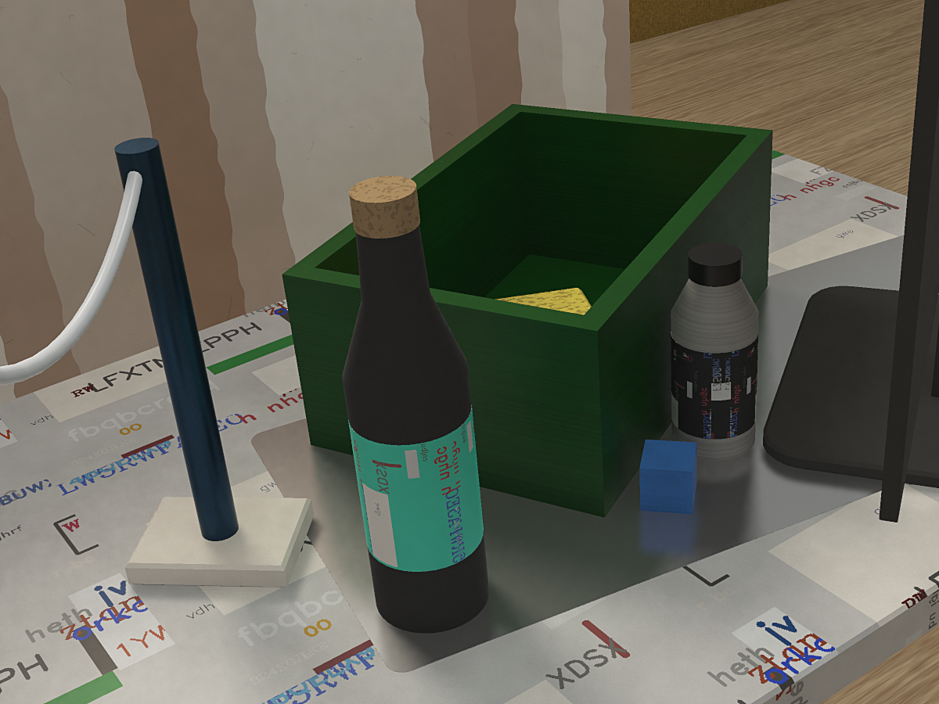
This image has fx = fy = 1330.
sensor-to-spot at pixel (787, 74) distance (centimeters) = 388.7
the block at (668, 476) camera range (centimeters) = 73.5
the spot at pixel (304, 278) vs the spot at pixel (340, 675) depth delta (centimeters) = 11.5
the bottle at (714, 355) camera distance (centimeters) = 75.2
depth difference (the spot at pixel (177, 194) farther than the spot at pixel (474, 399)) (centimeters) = 35.1
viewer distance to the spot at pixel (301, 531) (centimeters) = 74.3
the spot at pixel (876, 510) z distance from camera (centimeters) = 73.4
